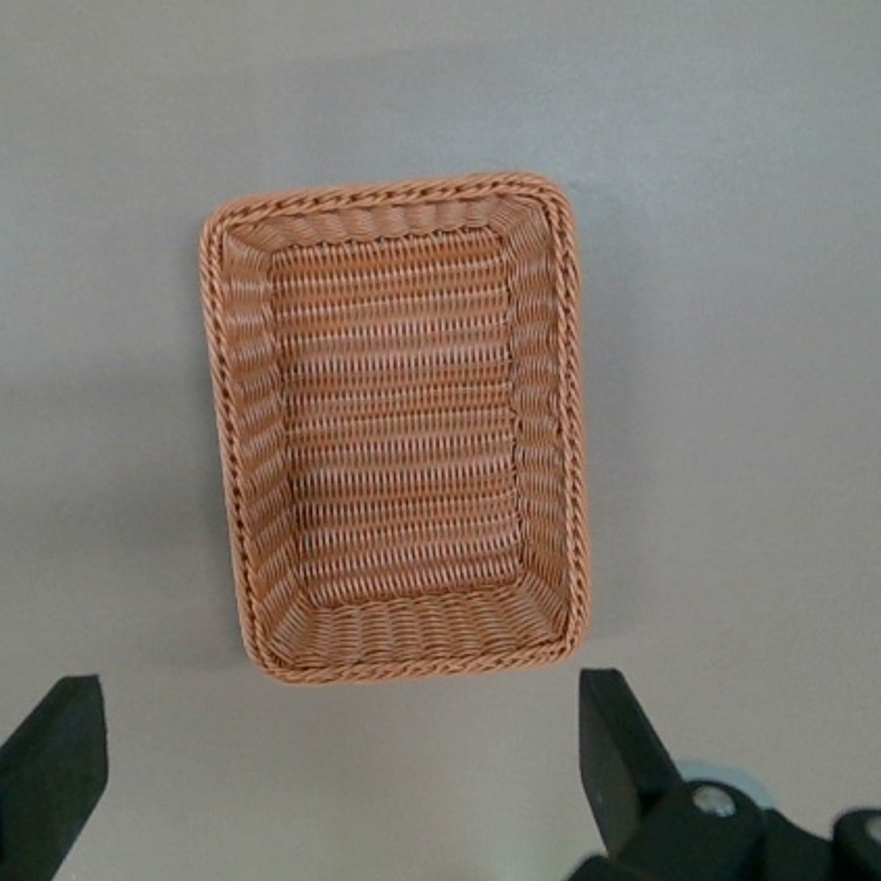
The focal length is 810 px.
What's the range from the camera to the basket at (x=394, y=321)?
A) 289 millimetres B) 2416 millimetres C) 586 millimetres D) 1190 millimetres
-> C
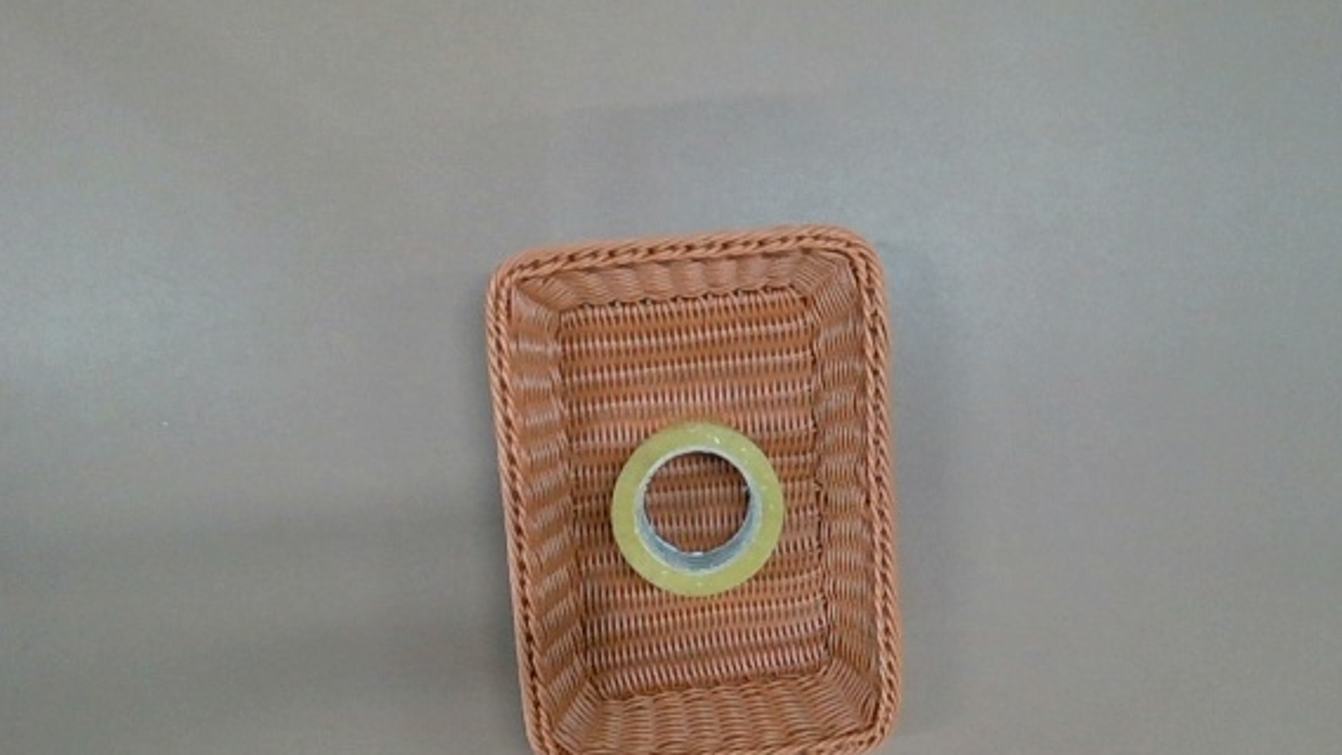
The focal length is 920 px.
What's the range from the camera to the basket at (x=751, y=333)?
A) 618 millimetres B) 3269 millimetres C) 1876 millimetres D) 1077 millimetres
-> A
